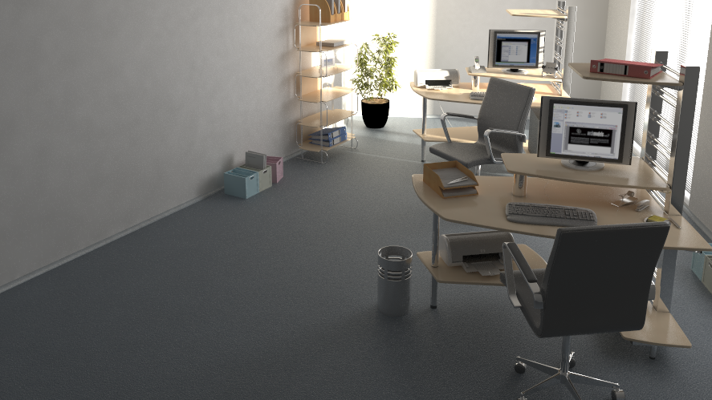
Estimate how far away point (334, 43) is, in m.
7.15
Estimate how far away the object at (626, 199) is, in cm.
408.1
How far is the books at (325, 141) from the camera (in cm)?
732.7
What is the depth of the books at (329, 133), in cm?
731.9
